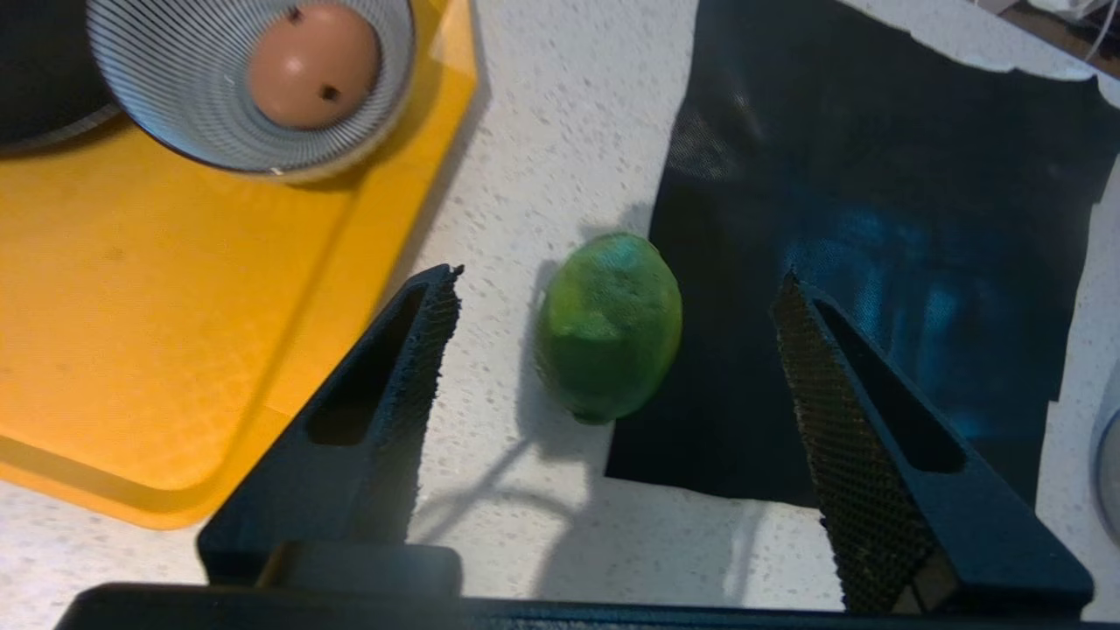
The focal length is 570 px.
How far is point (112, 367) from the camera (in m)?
0.240
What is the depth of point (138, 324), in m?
0.243
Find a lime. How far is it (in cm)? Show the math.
Pixel: (610, 325)
Opposite edges: (548, 387), (669, 267)
Span in the image = √((669 - 548)² + (387 - 267)²) = 170 px
Actual span ≈ 6.8 cm
Distance from the camera = focal length × actual span / span in the image = 570 × 6.8 / 170 = 22.8 cm
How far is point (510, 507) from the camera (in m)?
0.255
